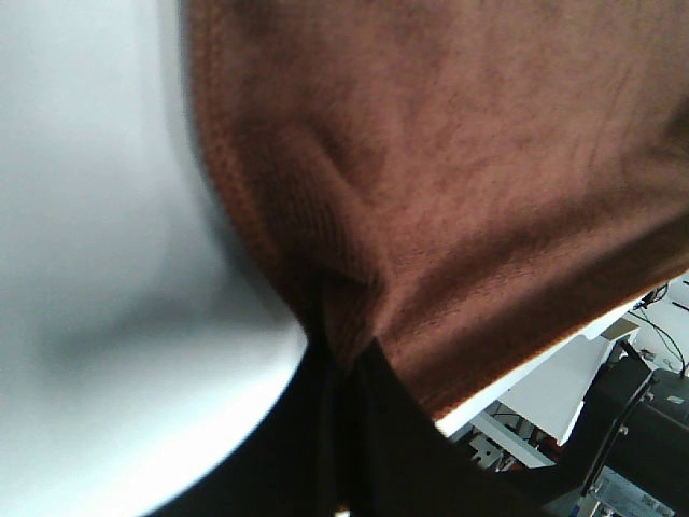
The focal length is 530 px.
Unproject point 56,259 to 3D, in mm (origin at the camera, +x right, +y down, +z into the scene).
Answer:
(-45, 4, 83)

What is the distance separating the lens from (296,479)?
0.217 feet

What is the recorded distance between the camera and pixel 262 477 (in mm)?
67

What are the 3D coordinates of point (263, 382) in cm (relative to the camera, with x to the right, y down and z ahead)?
(-2.0, 3.7, 13.4)

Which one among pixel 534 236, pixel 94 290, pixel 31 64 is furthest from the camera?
pixel 534 236

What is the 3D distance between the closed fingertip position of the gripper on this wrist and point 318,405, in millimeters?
35

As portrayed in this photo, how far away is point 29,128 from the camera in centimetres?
7.3

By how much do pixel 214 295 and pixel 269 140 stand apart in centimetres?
3.4

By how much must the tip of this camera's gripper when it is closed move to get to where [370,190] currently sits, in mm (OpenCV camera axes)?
(7, -42, 6)

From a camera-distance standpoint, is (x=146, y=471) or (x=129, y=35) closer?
(x=129, y=35)

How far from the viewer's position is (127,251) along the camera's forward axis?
9.1 cm

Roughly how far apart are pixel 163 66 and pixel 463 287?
0.128 meters

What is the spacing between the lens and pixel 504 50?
0.140 meters

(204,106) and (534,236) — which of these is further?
(534,236)

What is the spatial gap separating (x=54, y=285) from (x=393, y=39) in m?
0.079

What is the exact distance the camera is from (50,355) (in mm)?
90

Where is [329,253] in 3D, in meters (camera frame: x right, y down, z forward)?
(-0.003, 0.004, 0.118)

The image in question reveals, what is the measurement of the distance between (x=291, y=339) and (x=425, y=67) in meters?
0.073

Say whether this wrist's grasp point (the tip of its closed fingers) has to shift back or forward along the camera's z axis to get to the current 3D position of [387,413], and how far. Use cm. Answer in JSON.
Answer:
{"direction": "back", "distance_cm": 3.6}

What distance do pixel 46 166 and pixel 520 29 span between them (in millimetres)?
118

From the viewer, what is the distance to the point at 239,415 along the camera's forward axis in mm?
133

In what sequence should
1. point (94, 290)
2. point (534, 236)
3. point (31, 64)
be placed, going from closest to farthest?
point (31, 64)
point (94, 290)
point (534, 236)

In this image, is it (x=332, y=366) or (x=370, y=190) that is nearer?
(x=332, y=366)

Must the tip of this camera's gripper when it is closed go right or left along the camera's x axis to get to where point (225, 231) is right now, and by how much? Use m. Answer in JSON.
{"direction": "left", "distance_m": 0.023}

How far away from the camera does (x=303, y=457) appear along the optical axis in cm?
7.2

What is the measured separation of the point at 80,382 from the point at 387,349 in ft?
0.299

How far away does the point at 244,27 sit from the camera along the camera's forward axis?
0.088 m
